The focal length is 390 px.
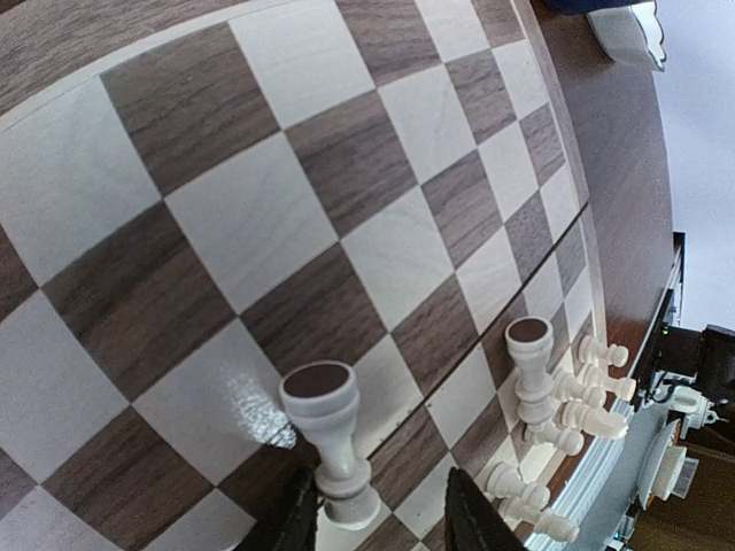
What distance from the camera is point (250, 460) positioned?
0.277 ft

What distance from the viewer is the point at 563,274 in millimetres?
168

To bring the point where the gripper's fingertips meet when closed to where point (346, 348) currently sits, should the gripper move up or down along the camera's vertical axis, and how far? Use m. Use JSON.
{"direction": "up", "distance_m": 0.037}

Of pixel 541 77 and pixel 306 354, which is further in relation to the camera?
pixel 541 77

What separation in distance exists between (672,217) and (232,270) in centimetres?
61.4

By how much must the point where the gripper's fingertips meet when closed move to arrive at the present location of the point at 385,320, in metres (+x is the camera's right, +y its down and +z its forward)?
(0.001, -0.044, 0.012)

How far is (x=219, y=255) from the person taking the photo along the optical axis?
7.6 cm

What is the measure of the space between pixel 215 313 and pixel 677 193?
661mm

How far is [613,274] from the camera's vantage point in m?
0.29

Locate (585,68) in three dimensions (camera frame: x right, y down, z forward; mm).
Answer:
(153, -162, 228)

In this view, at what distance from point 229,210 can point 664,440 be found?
815 mm

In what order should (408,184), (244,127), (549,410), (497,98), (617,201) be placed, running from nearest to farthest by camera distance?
(244,127)
(408,184)
(497,98)
(549,410)
(617,201)

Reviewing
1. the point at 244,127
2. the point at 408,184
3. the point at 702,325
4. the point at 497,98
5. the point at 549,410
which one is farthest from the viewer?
the point at 702,325

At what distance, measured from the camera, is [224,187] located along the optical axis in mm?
75

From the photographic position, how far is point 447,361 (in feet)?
0.40

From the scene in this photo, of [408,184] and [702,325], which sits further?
[702,325]

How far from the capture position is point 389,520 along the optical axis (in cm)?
11.7

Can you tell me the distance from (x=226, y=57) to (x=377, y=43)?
0.142 ft

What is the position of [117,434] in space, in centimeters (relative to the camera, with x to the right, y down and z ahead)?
(-5.5, 3.1, 6.5)

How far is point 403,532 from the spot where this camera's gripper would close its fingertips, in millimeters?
49

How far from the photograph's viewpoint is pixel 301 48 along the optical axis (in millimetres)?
80

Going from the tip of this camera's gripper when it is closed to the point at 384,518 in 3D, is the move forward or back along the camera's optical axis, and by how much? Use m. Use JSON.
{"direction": "forward", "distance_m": 0.022}

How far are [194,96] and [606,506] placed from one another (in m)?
0.65

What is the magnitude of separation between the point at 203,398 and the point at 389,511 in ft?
0.26

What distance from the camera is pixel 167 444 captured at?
0.07m

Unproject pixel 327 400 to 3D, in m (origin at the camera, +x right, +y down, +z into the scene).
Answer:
(-0.011, 0.024, 0.078)

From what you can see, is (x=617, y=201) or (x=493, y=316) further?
(x=617, y=201)
